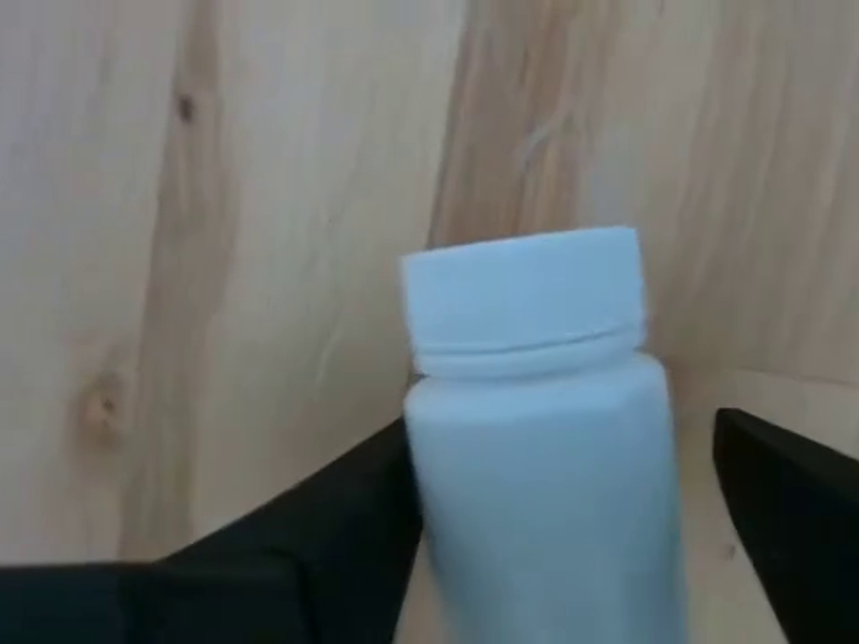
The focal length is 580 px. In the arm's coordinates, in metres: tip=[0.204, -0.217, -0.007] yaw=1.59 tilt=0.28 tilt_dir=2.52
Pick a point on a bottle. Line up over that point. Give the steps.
Bottle: pixel (537, 410)
Where the gripper would land: (566, 429)
Error right in the picture ≈ -0.012 m
Error up in the picture ≈ 0.013 m
Picture right, in the arm's axes = (cos(yaw), sin(yaw)) = (cos(1.59), sin(1.59)) = (-0.019, 1.000)
Picture up, in the arm's axes = (-sin(yaw), cos(yaw)) = (-1.000, -0.019)
Move = error right × picture right + error up × picture up = -0.012 × (-0.019, 1.000) + 0.013 × (-1.000, -0.019) = (-0.013, -0.012) m
New position = tip + move = (0.204, -0.217) + (-0.013, -0.012) = (0.191, -0.229) m
Length of the move = √((-0.013)² + (-0.012)²) = 0.018 m
Lined up before moving (within 0.02 m)? 0.018 < 0.02, so yes
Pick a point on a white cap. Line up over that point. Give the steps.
White cap: pixel (527, 294)
Where the gripper would land: (566, 429)
Error right in the picture ≈ -0.012 m
Error up in the picture ≈ 0.028 m
Picture right, in the arm's axes = (cos(yaw), sin(yaw)) = (cos(1.59), sin(1.59)) = (-0.019, 1.000)
Picture up, in the arm's axes = (-sin(yaw), cos(yaw)) = (-1.000, -0.019)
Move = error right × picture right + error up × picture up = -0.012 × (-0.019, 1.000) + 0.028 × (-1.000, -0.019) = (-0.028, -0.013) m
New position = tip + move = (0.204, -0.217) + (-0.028, -0.013) = (0.176, -0.230) m
Length of the move = √((-0.028)² + (-0.013)²) = 0.031 m
Lined up before moving (within 0.02 m)? 0.031 ≥ 0.02, so no
